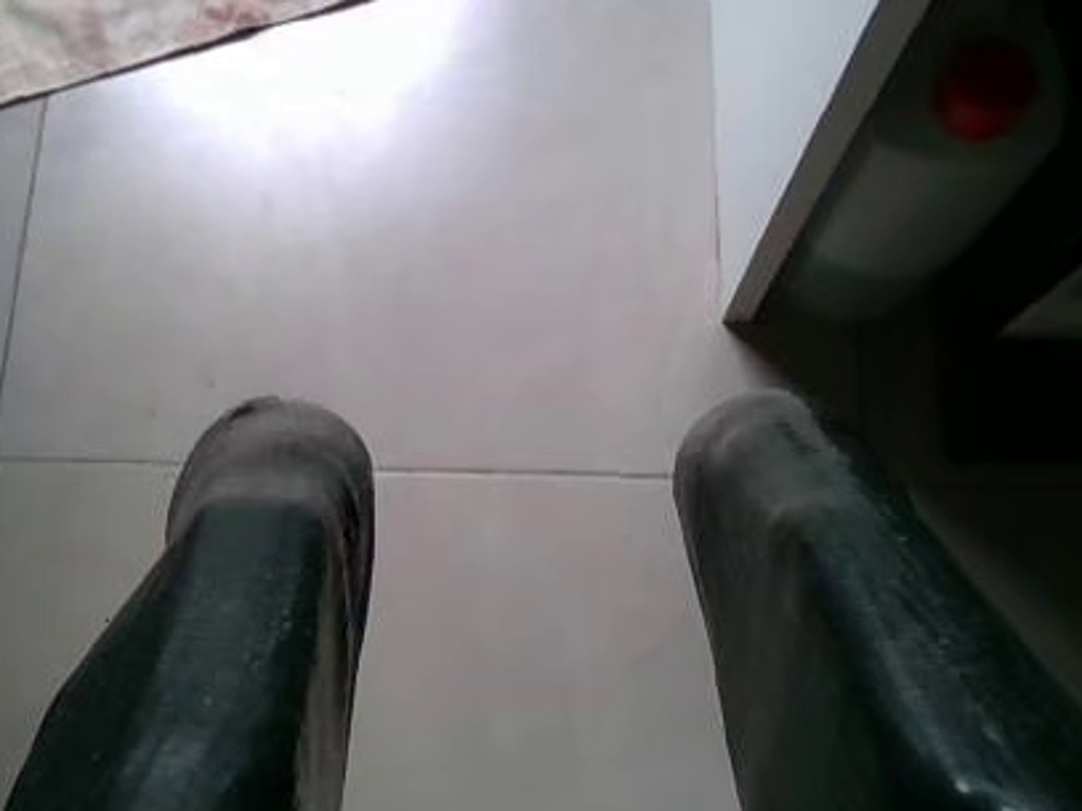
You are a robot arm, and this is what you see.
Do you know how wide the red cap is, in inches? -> 1.7
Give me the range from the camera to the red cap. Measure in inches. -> 18.1
